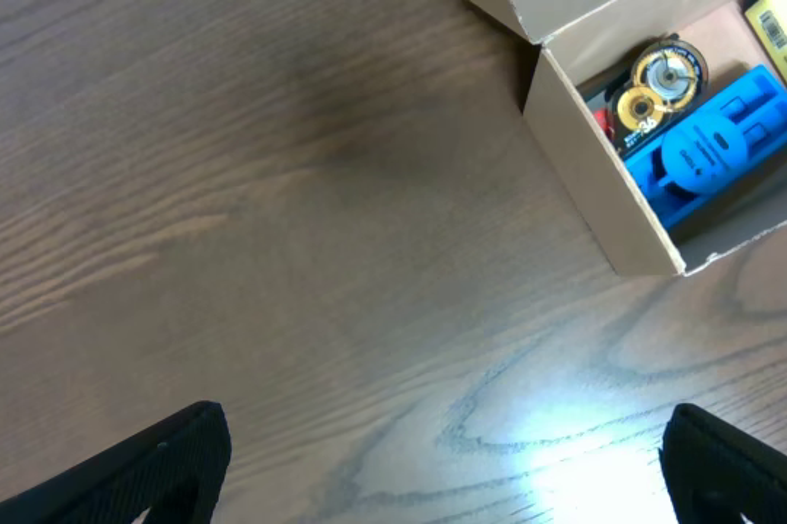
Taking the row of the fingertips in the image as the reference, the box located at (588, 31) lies above it.
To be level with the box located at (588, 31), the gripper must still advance 0.208 meters.
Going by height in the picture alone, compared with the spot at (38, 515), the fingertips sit higher.
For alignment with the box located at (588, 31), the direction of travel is right.
